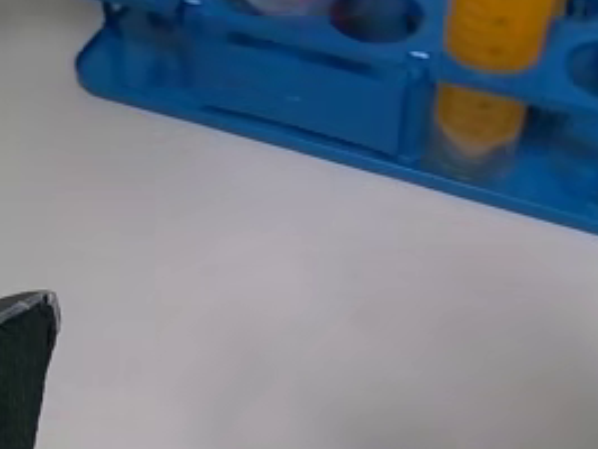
[request] how far away is the point at (196, 7) from the camera in this shot
[reply] I'd say 27.6 cm.
[request] is the blue rack at pixel (252, 88) further away than 40 cm from cam
[reply] no
[request] So how far away from us is the point at (270, 120) in this picture?
[reply] Roughly 29.7 cm.
